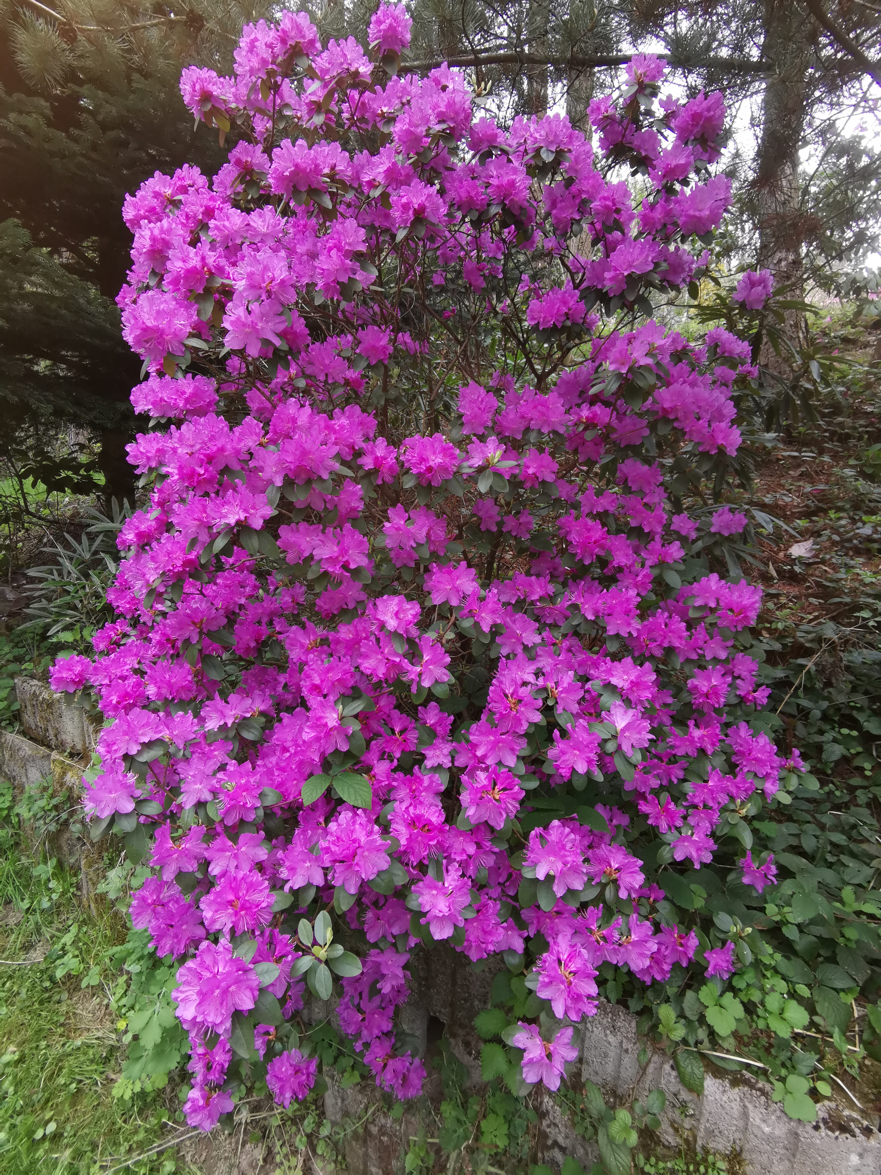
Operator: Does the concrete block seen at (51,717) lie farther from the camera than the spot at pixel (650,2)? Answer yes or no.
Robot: Yes
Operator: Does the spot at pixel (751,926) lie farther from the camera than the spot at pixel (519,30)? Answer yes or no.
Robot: No
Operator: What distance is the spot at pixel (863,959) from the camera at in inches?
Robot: Close to 31.6 inches.
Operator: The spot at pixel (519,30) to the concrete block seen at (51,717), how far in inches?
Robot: About 55.8 inches, straight-line.
